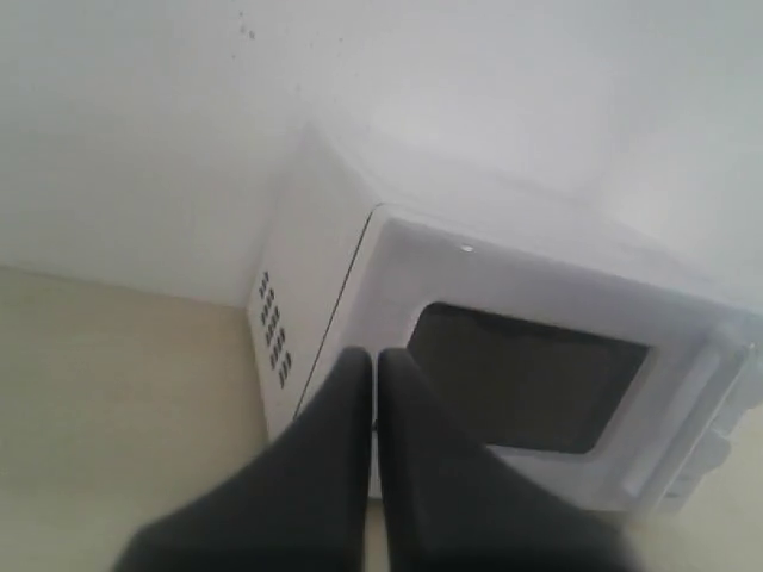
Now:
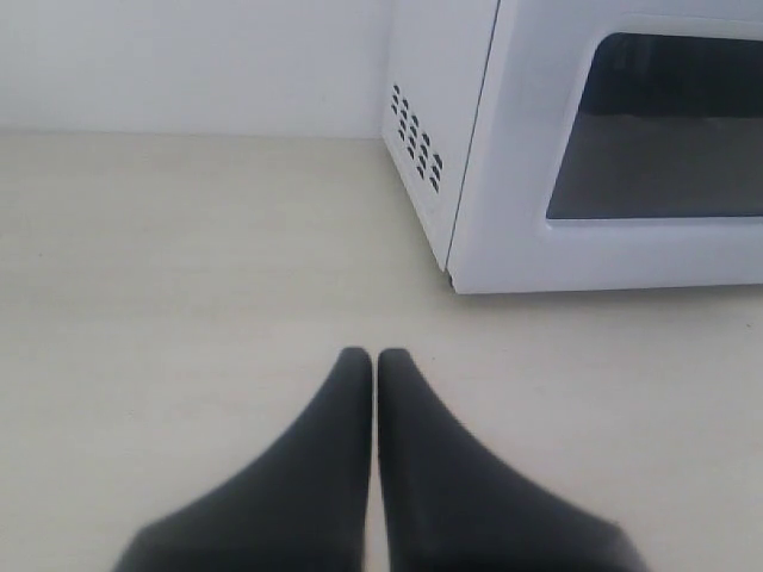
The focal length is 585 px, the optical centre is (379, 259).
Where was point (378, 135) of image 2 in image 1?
[244, 305]
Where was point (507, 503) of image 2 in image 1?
on the gripper
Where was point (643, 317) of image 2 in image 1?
hidden
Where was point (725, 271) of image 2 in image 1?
hidden
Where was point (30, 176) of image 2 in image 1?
out of view
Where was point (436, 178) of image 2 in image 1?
[284, 375]
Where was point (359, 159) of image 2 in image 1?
[219, 328]
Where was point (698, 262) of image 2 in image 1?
hidden
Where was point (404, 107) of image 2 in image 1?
[270, 296]
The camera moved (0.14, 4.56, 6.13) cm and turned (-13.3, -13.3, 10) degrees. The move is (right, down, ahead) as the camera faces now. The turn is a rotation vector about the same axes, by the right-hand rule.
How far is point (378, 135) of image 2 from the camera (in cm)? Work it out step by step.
In image 1: (244, 305)
Lens distortion: small
Without the rotation = (244, 305) rotated by (13.3, 13.3, -10) degrees = (380, 180)
Shift in y = 180 - 135 = 45 px
Pixels from centre = 180 - 259 = -79 px
Depth = (focal length * move down - pixels from centre * move ahead) / shift = (585 * 4.56 - (-79) * 6.13) / 45 = (2667.6 - (-484.27)) / 45 = 3151.87 / 45 = 70.0 cm
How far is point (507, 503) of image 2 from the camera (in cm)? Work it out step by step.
In image 1: it moves with the camera, so can't triangulate
Depth by eye: about 6.1 cm
